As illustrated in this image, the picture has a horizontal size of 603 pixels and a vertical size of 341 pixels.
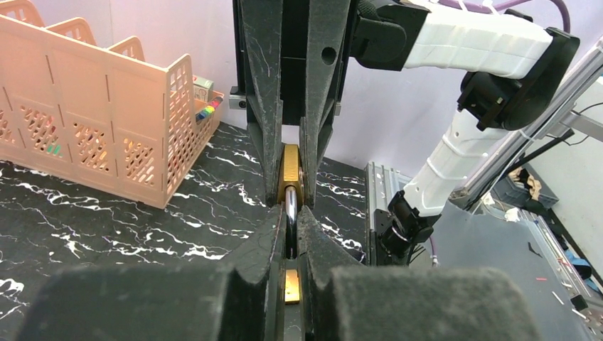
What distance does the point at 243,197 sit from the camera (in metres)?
0.647

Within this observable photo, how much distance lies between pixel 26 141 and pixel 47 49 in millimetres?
200

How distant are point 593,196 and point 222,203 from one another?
281.1 centimetres

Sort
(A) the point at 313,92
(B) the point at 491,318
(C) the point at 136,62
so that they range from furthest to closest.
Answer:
(C) the point at 136,62
(A) the point at 313,92
(B) the point at 491,318

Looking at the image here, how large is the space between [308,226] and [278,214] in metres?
0.020

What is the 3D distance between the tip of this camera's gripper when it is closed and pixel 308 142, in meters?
0.036

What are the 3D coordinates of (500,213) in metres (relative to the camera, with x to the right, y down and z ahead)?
(0.598, 0.117, 0.891)

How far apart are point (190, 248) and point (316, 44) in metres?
0.455

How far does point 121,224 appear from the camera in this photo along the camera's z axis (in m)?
0.518

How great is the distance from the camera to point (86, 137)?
48.3cm

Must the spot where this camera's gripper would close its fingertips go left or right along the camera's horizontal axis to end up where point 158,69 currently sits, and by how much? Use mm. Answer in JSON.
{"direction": "left", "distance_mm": 176}

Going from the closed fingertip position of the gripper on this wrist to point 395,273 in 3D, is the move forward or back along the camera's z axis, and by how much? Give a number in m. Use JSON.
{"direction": "back", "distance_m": 0.116}

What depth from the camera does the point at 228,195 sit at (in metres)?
0.637

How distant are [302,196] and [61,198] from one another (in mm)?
556

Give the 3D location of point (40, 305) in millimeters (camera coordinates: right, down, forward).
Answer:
(-27, 14, 31)

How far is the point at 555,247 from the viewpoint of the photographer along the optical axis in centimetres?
85.0

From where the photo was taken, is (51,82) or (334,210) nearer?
(51,82)

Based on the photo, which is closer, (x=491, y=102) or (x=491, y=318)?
(x=491, y=318)

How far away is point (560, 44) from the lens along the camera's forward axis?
33.4cm

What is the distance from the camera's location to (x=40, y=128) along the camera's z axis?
19.12 inches

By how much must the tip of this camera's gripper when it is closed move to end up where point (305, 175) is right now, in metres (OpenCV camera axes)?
(0.007, -0.017, 0.011)

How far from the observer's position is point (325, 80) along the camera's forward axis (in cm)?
16.1

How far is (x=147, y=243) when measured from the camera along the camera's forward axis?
1.664 ft

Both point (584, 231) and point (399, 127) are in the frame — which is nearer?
point (399, 127)

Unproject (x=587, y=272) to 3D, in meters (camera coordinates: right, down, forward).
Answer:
(1.932, 0.658, 2.018)

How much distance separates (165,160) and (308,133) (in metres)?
0.401

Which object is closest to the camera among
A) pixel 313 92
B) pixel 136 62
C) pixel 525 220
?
pixel 313 92
